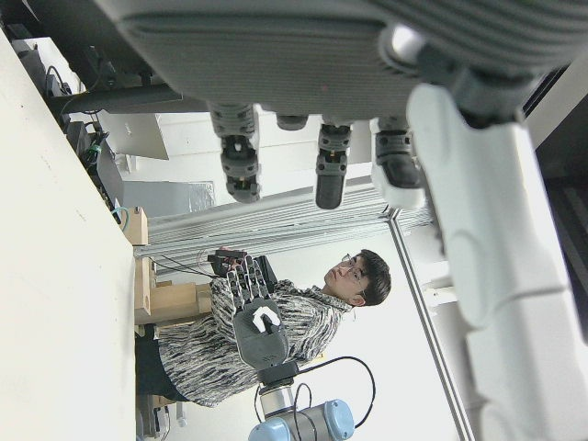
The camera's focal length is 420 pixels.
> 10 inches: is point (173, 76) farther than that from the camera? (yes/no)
No
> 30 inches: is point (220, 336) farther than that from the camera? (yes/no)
Yes
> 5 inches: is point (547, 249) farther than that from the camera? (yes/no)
No
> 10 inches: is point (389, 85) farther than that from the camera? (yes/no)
No
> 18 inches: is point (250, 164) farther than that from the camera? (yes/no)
No
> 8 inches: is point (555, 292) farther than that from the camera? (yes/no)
No
